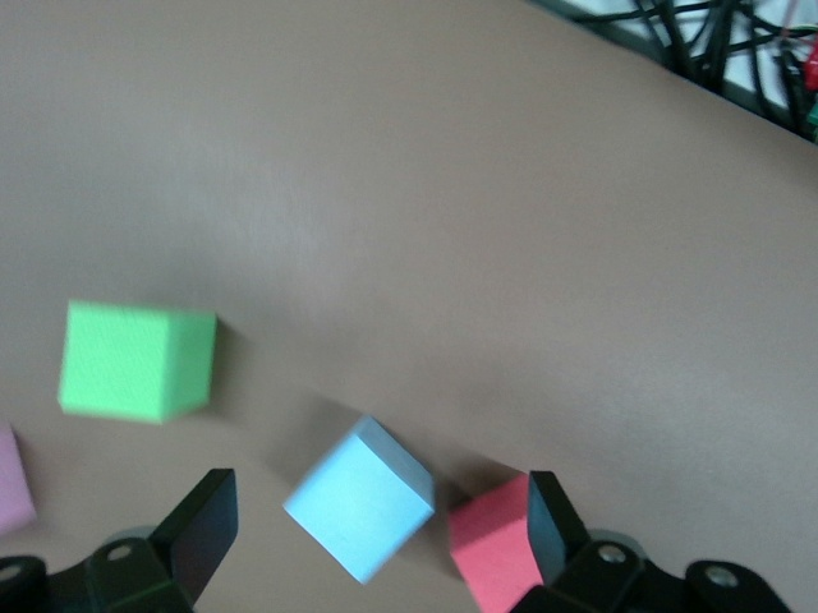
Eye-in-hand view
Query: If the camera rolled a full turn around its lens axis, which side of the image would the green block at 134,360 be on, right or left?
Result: left
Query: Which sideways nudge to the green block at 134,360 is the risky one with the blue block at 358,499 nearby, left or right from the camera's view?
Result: right
